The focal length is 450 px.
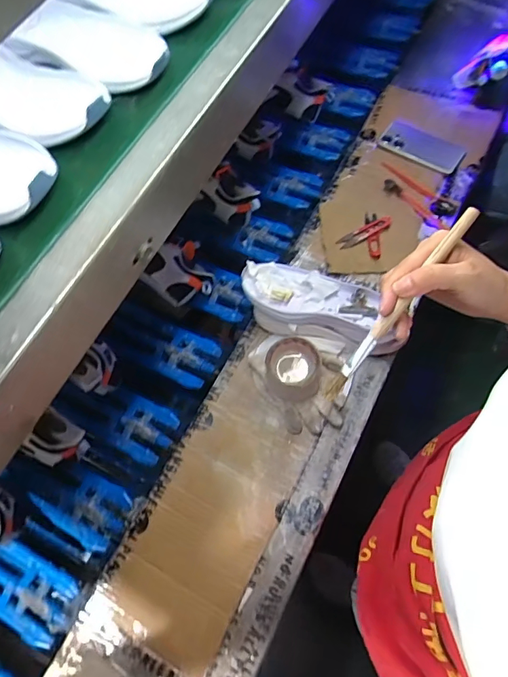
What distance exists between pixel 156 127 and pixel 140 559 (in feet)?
1.789

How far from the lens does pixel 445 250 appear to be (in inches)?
14.43

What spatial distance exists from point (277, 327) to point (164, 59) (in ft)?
1.304

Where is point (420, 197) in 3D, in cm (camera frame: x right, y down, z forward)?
(30.5, -25.9, 82.2)

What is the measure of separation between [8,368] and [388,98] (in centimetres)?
90.7

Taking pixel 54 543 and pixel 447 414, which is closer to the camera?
pixel 54 543

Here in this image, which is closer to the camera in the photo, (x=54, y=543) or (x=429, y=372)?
(x=54, y=543)

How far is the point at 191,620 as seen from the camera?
0.587 metres

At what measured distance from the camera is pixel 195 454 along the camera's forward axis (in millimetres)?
672

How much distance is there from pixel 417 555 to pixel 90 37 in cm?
65.6

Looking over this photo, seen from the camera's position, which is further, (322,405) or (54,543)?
(54,543)

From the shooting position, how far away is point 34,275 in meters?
0.374

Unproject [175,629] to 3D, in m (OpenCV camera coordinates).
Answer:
(-0.101, 0.377, 0.582)

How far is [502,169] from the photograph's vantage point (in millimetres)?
989

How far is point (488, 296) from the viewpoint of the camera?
37.2 cm

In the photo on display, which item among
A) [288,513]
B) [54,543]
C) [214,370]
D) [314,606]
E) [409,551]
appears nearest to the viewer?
[409,551]

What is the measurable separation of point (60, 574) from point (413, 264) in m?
0.664

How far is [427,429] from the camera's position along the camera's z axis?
1.272m

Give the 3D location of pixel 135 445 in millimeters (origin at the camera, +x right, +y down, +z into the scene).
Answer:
(-190, 171, 720)

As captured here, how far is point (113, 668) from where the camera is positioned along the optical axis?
0.565 meters

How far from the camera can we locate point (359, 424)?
679 mm

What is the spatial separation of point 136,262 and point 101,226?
0.057 meters

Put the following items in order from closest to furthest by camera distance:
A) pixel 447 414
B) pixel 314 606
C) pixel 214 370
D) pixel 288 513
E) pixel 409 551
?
pixel 409 551
pixel 288 513
pixel 214 370
pixel 314 606
pixel 447 414
